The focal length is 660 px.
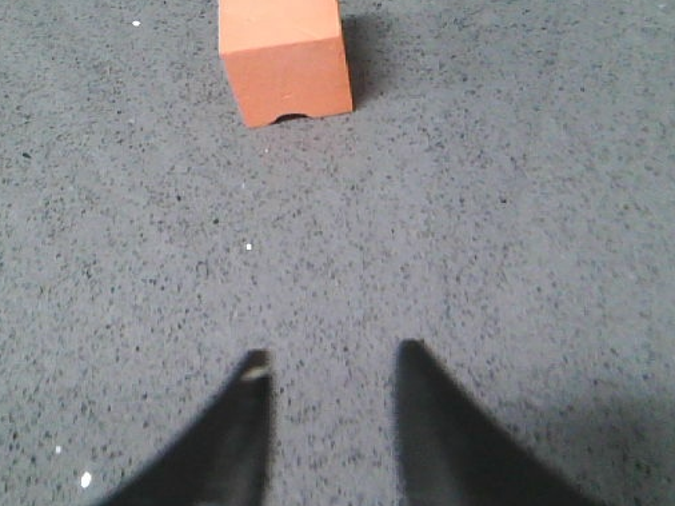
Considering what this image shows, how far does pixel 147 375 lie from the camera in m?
0.31

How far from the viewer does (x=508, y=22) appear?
38.7 cm

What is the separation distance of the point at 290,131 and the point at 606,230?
172mm

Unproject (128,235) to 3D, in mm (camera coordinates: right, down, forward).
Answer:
(-109, -9, 344)

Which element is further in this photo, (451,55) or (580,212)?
(451,55)

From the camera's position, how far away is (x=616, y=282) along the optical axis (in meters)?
0.30

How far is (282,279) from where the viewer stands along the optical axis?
323mm

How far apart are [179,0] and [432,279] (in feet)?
0.85

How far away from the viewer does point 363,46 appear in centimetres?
39.0

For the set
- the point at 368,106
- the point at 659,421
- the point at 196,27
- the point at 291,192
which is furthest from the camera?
the point at 196,27

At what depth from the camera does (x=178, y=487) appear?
7.3 centimetres

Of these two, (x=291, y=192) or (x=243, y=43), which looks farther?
(x=291, y=192)

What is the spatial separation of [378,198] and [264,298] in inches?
3.08

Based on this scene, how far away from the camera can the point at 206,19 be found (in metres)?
0.42

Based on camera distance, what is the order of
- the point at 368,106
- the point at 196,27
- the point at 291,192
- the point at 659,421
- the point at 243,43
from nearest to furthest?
the point at 659,421 → the point at 243,43 → the point at 291,192 → the point at 368,106 → the point at 196,27

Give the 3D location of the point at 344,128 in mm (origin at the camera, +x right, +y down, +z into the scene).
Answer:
(4, -69, 362)

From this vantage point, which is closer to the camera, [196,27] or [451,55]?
[451,55]

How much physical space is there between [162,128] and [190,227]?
72mm

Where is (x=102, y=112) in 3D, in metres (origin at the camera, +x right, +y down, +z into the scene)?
(-0.140, -0.083, 0.387)

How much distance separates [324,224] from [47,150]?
17.3cm

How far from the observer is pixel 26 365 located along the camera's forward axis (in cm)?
31.6

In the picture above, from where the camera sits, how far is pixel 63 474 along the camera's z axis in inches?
11.45

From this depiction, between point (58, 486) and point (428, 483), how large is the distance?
0.817 ft
